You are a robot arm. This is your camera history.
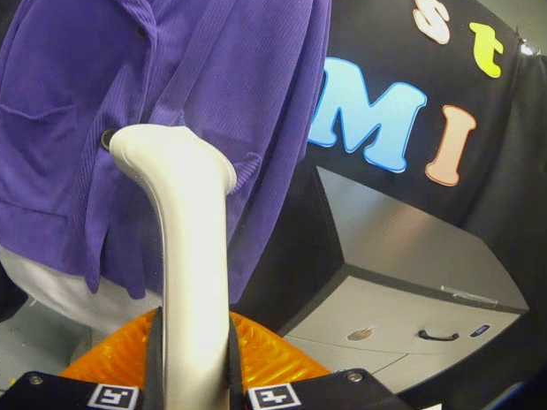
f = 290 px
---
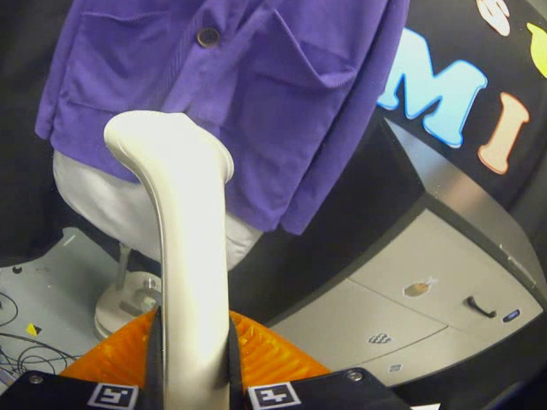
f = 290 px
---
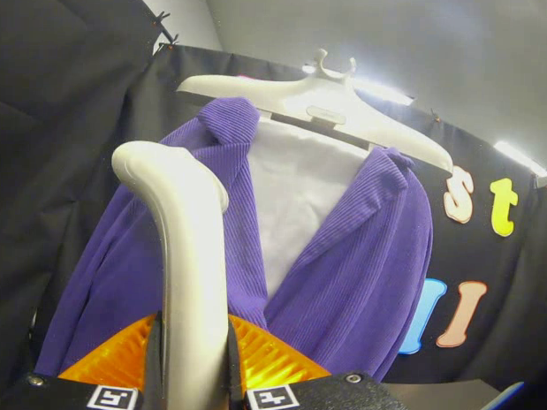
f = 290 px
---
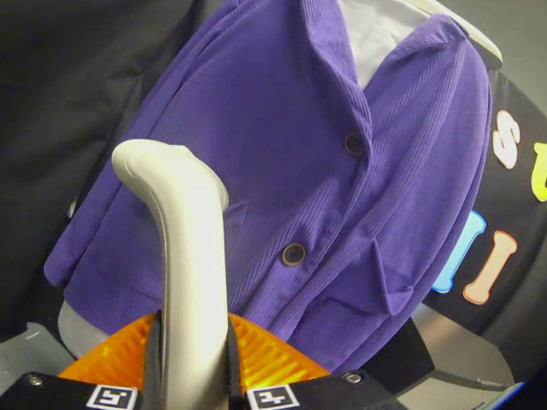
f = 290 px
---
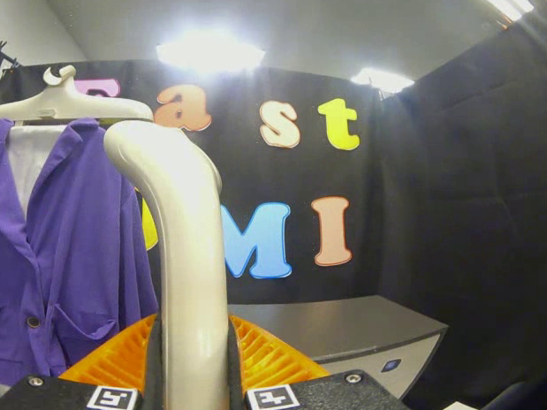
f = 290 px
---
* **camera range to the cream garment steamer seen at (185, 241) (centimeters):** 12.6
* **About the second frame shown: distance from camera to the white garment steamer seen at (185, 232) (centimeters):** 12.4
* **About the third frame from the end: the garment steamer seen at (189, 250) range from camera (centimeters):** 12.6
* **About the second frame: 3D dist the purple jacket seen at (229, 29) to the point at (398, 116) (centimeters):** 67.7
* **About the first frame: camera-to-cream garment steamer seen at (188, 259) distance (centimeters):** 12.2
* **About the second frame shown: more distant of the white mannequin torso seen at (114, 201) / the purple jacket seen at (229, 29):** white mannequin torso
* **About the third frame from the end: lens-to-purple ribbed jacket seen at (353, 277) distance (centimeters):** 24.8
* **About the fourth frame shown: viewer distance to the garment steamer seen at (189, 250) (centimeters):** 12.5
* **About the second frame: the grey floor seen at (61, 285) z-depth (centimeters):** 94.5
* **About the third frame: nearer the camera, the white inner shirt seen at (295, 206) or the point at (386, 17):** white inner shirt seen at (295, 206)
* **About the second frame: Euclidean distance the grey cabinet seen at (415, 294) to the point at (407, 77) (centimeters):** 65.8
